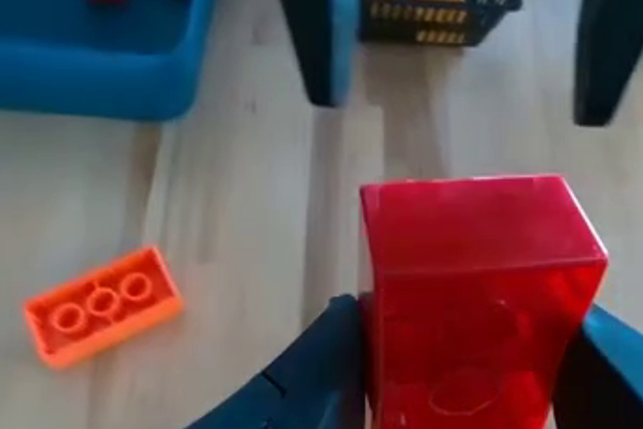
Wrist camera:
Operator: Please check if the orange brick at (120, 299)'s width goes beyond 8.6 centimeters.
[A] No [B] Yes
Robot: [A]
Operator: Distance, the red block at (489, 258) to the orange brick at (120, 299)?
[A] 7 centimeters [B] 50 centimeters [C] 13 centimeters [D] 26 centimeters
Robot: [D]
Operator: The orange brick at (120, 299) is how far from the camera?
[A] 62 centimeters [B] 29 centimeters [C] 133 centimeters
Robot: [B]
